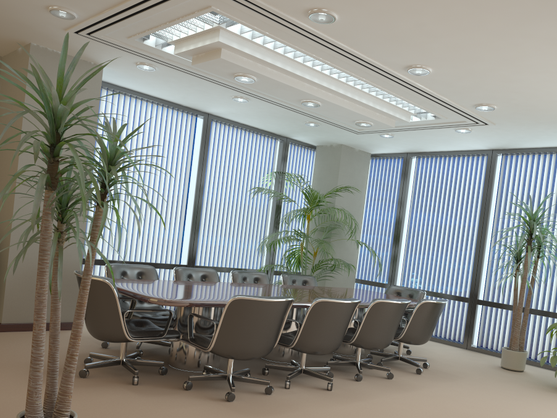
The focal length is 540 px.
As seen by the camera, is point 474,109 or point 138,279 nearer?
point 138,279

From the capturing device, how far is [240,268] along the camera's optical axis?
876 cm

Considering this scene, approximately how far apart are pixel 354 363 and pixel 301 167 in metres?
4.79

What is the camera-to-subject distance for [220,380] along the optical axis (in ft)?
15.7

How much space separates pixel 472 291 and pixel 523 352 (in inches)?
59.3

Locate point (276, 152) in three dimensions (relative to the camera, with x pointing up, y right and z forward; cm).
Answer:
(94, -2, 936)

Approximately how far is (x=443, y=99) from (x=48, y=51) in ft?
13.9

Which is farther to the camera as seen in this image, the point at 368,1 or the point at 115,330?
the point at 115,330

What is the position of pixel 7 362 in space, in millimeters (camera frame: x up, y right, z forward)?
(-1310, -2314, 4603)

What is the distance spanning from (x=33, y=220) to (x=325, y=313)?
3183 mm

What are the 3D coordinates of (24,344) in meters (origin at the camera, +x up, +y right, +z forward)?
(-1.33, -2.50, 5.32)

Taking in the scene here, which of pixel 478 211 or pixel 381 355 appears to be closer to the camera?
pixel 381 355

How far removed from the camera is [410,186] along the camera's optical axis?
367 inches

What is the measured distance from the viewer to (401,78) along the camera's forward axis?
5449 mm

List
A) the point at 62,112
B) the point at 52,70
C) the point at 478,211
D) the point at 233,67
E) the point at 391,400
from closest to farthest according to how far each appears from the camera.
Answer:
the point at 62,112 → the point at 391,400 → the point at 233,67 → the point at 52,70 → the point at 478,211

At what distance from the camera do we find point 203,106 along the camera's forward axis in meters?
7.82

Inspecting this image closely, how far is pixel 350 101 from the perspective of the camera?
20.3 feet

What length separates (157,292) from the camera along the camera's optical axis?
4.60 m

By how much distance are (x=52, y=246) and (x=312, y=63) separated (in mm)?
3812

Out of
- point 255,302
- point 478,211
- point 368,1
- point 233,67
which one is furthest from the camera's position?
point 478,211

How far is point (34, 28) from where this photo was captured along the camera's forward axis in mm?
5451

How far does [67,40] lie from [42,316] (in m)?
1.14

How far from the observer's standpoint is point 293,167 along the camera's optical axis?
9571 millimetres
